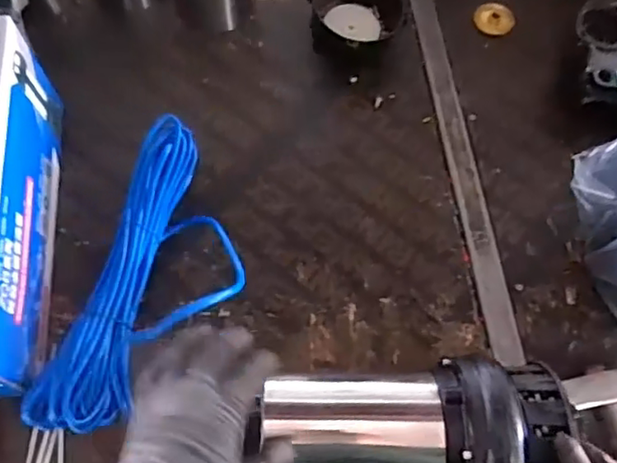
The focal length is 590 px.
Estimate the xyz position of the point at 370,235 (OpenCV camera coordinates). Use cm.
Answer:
(7.8, 0.5, 76.1)

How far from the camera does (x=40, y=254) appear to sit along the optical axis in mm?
680

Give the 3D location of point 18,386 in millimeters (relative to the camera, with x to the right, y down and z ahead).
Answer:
(-304, 163, 600)

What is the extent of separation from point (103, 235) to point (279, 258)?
0.23 meters

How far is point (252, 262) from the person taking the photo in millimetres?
744

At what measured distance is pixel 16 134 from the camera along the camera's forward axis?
0.64 meters

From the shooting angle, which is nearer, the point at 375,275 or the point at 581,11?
the point at 375,275

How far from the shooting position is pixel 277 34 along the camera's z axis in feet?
2.91

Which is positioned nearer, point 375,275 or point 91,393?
point 91,393

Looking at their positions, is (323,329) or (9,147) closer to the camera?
(9,147)

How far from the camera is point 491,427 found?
522 mm

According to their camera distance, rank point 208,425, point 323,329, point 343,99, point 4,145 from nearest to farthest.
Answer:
point 208,425 → point 4,145 → point 323,329 → point 343,99

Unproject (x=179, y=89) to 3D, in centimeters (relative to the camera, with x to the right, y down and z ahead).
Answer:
(-18.3, -20.0, 83.1)

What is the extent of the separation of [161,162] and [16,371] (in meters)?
0.29

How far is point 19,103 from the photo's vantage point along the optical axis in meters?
0.66

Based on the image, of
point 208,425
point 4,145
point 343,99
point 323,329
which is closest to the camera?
point 208,425

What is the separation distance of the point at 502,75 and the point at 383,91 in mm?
179

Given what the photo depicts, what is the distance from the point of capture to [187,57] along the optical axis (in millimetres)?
867

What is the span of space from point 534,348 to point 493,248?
0.425ft

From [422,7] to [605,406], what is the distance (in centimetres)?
61.0

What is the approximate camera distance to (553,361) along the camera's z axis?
2.306 ft

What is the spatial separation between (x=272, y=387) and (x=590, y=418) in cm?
36.3

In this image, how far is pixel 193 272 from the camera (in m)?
0.73
